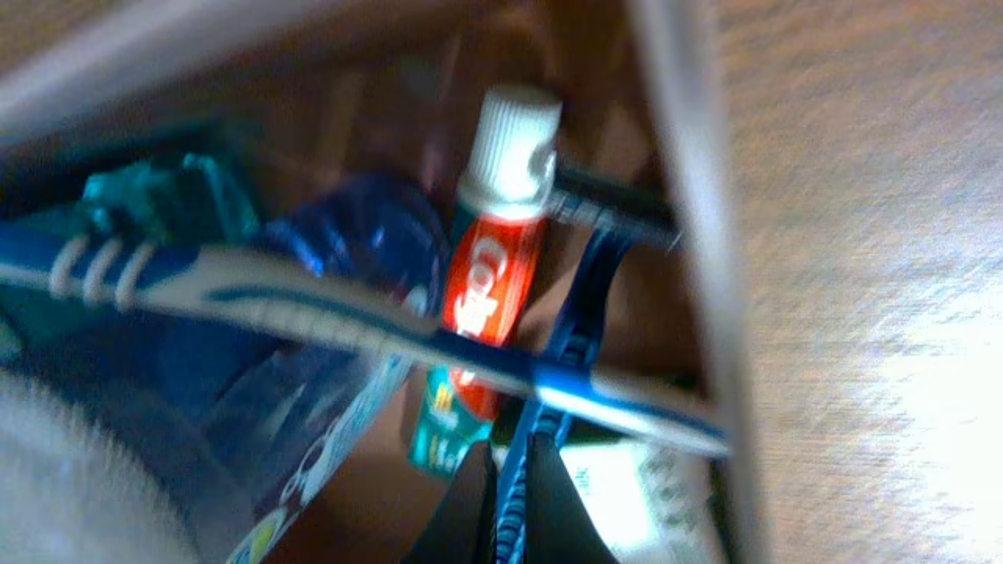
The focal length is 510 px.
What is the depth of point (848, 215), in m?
0.107
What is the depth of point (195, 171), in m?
0.152
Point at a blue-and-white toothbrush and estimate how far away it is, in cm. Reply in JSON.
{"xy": [245, 289], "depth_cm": 6.8}
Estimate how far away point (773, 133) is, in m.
0.105
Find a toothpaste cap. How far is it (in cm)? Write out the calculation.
Location: (513, 157)
Opposite edges: (476, 141), (556, 162)
Size in the image = sqrt((556 - 476)^2 + (162 - 141)^2) = 83 px
Actual size ≈ 1.7 cm
Depth = focal length * actual size / size in the image = 510 * 1.7 / 83 = 10.4 cm
